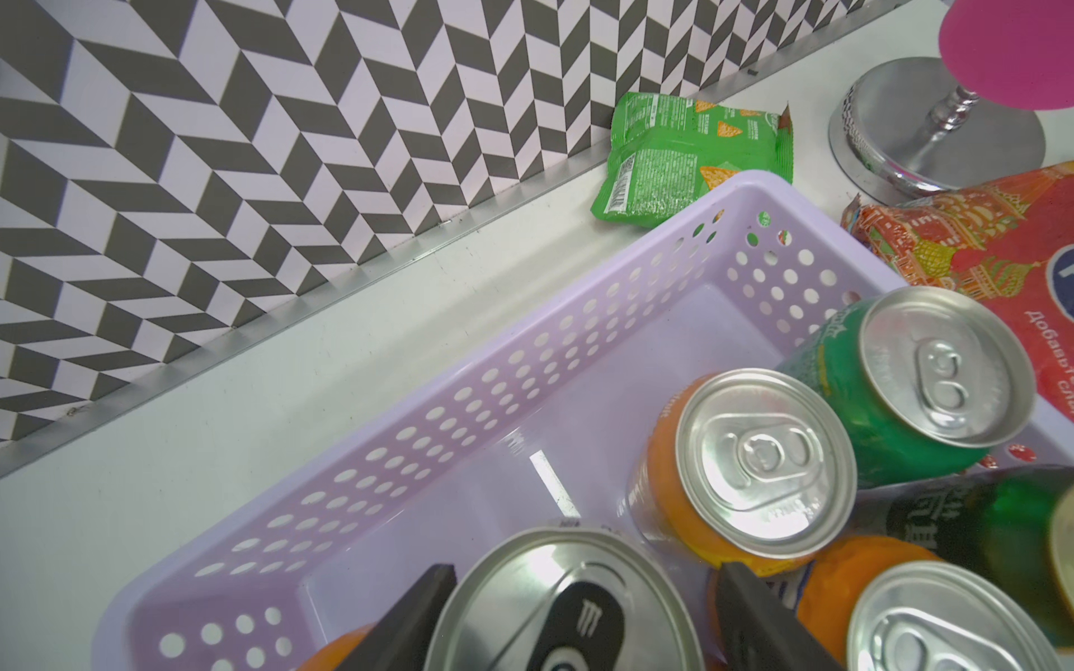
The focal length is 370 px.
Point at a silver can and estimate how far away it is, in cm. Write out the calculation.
Position in the image: (564, 599)
Edges: (448, 599), (681, 599)
Size in pixels = 681 - 448 = 233 px
True size ≈ 4.8 cm
Distance = focal length · true size / size in pixels = 370 · 4.8 / 233 = 7.6 cm
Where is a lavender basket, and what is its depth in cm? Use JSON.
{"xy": [512, 445], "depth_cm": 23.7}
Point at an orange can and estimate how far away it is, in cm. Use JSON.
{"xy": [744, 485], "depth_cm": 11.7}
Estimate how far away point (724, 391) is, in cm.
12.9
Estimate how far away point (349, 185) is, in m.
0.248
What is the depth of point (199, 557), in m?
0.142
